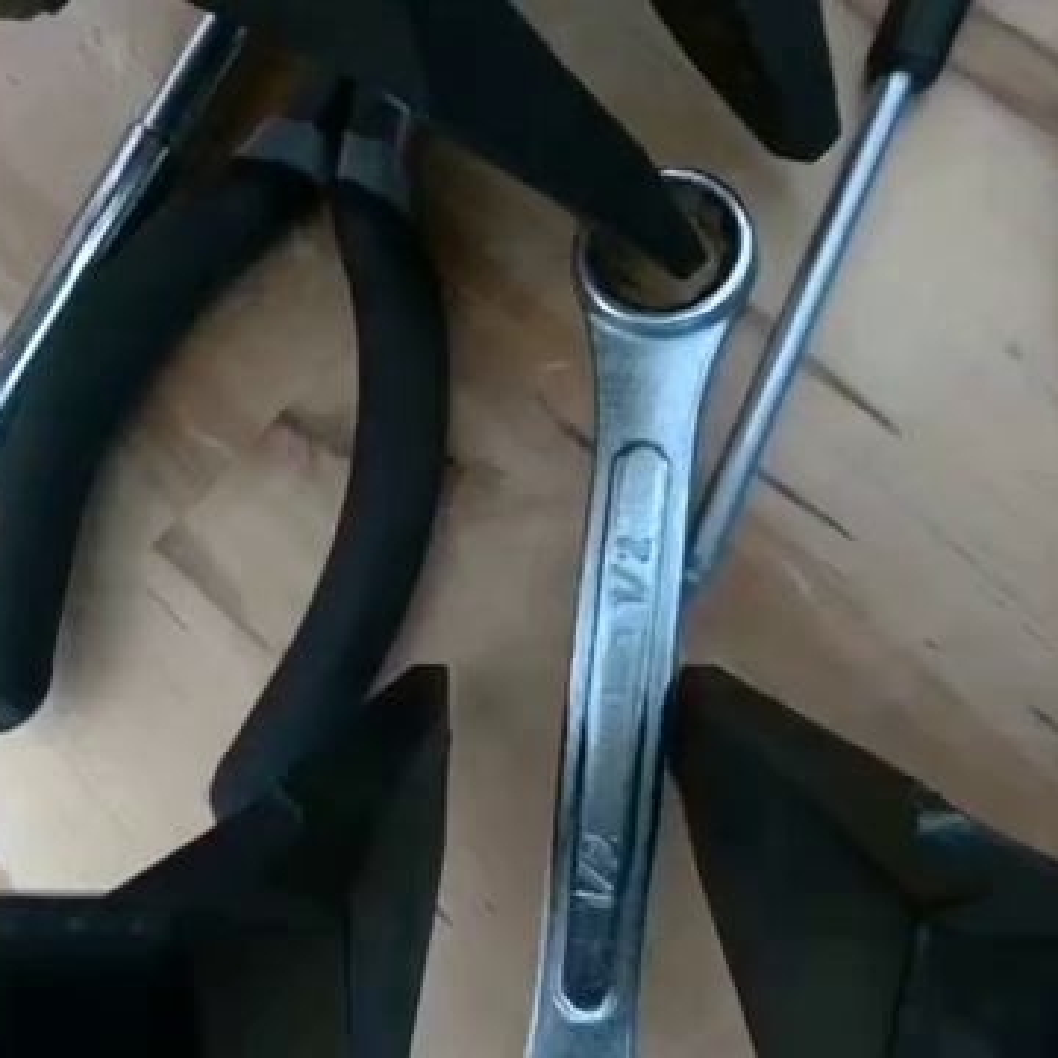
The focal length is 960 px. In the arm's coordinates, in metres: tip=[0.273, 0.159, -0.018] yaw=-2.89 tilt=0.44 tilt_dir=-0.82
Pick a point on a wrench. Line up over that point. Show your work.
Wrench: at (627, 633)
Going straight down, the gripper lands at: (574, 695)
Offset right in the picture: about 0.007 m
Offset up in the picture: about 0.008 m
Picture right, in the arm's axes = (cos(yaw), sin(yaw)) = (cos(-2.89), sin(-2.89)) = (-0.969, -0.249)
Picture up, in the arm's axes = (-sin(yaw), cos(yaw)) = (0.249, -0.969)
Move = offset right * picture right + offset up * picture up = 0.007 * (-0.969, -0.249) + 0.008 * (0.249, -0.969) = (-0.005, -0.009) m
Goal = tip + move = (0.273, 0.159) + (-0.005, -0.009) = (0.268, 0.150) m
Length of the move = sqrt((-0.005)^2 + (-0.009)^2) = 0.010 m
Lined up before moving (within 0.02 m)? 0.010 < 0.02, so yes
